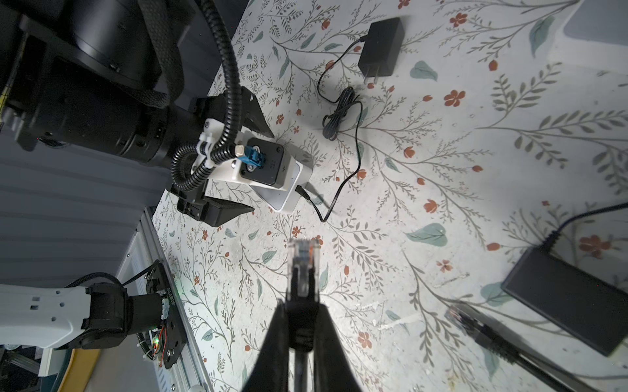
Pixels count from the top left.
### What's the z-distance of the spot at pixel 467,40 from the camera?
In this image, the depth of the spot at pixel 467,40 is roughly 21.5 centimetres.

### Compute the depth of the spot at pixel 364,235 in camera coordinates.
The spot at pixel 364,235 sits 23.8 centimetres from the camera.

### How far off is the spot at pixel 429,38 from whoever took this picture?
The spot at pixel 429,38 lies at roughly 23.8 centimetres from the camera.

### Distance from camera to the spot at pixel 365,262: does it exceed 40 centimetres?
No.

